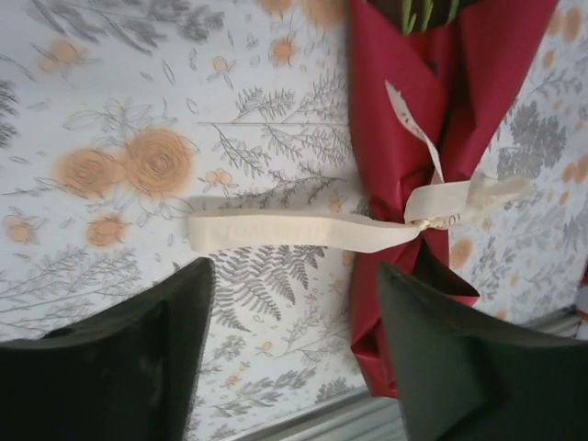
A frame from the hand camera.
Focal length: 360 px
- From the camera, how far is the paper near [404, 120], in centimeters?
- about 26.9 cm
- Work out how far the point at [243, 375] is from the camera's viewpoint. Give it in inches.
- about 12.7 in
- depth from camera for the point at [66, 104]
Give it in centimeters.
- about 20.5 cm
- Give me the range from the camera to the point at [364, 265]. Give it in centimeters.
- about 32.0 cm
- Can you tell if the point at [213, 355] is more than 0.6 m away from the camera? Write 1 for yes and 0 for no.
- 0
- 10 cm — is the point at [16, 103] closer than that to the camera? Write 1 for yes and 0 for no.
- 0
